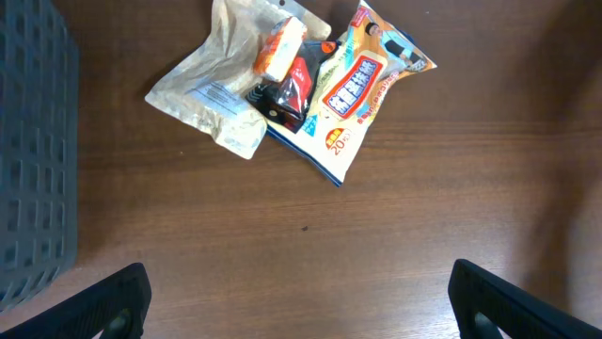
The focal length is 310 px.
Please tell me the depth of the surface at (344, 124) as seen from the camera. 39.8 cm
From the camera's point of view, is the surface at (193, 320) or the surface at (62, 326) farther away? the surface at (193, 320)
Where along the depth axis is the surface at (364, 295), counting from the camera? 39.3 cm
